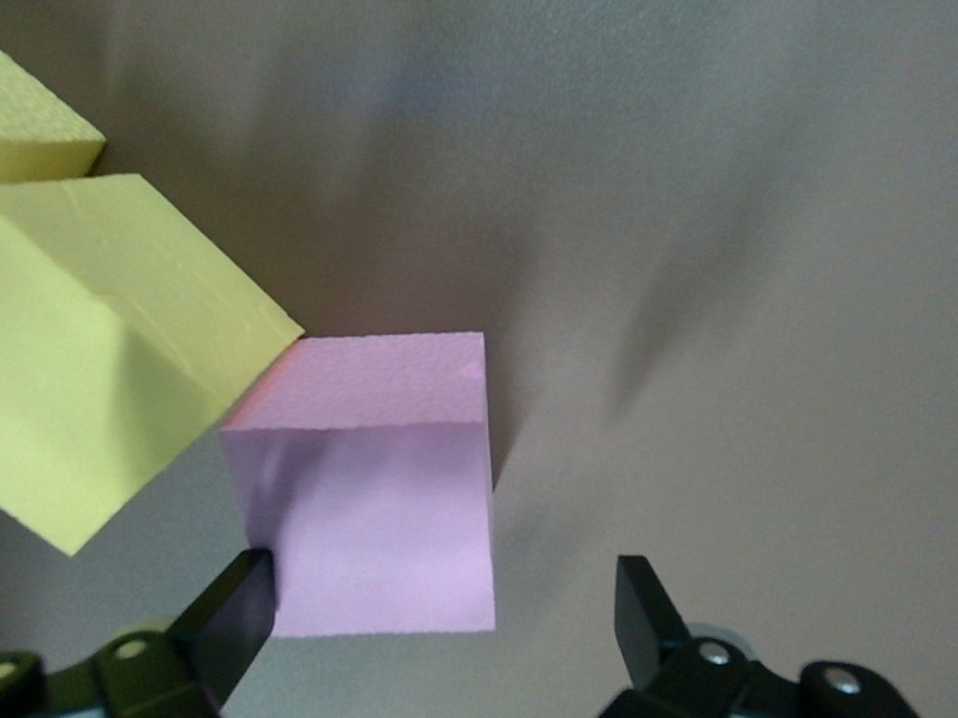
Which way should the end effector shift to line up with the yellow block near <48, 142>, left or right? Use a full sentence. The lateral correction needed for the yellow block near <48, 142> is to the left.
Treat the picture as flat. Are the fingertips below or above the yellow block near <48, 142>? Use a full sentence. The fingertips appear below the yellow block near <48, 142> in the picture.
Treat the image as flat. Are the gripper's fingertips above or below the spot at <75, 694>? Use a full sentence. In the image, the gripper's fingertips are above the spot at <75, 694>.
